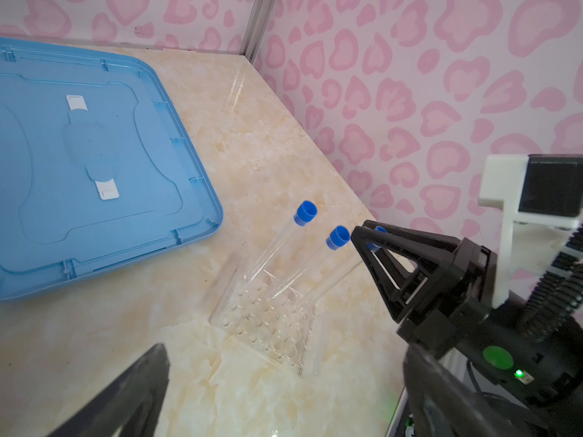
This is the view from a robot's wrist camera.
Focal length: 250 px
### If the blue lid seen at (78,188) is the target, is a leftward correction in the camera view the wrong move?
no

### Where would you grab the blue lid, its right or left side, to pull it out toward the nearest side edge of the image?
left

